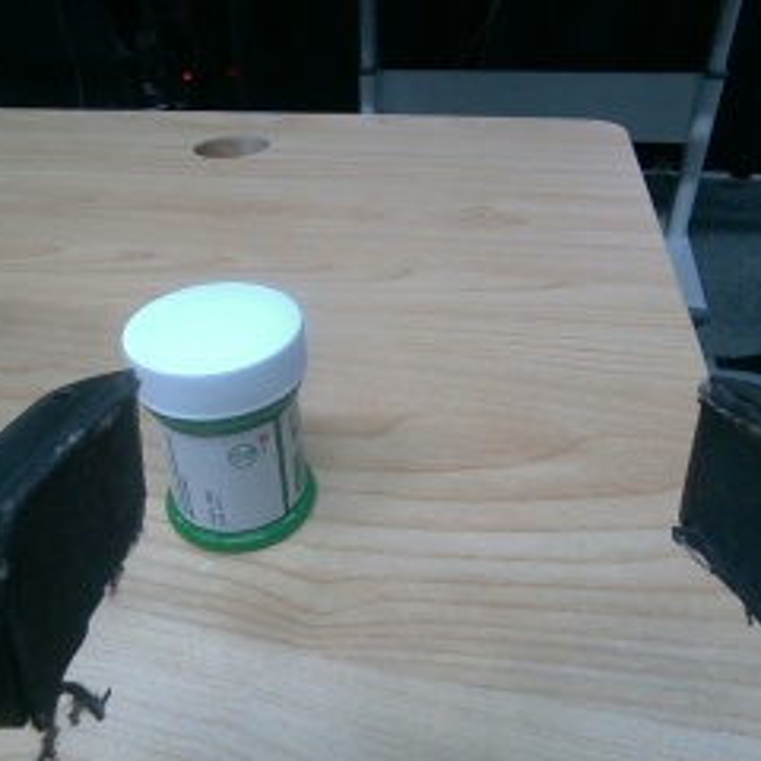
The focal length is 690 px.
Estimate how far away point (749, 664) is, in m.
0.137
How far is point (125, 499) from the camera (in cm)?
9.2
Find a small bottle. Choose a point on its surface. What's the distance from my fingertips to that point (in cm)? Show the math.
Where the fingertips would meet: at (398, 432), depth ≈ 11.2 cm
Small bottle: at (214, 340), depth ≈ 14.7 cm
Forward = object depth - fingertip depth = 14.7 - 11.2 = 3.5 cm
Right of the fingertips ≈ -3.6 cm
Down from the fingertips ≈ -1.7 cm
Straight-line distance = sqrt(forward^2 + right^2 + down^2) = sqrt(3.5^2 + (-3.6)^2 + (-1.7)^2) = 5.3 cm
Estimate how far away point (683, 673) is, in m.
0.136
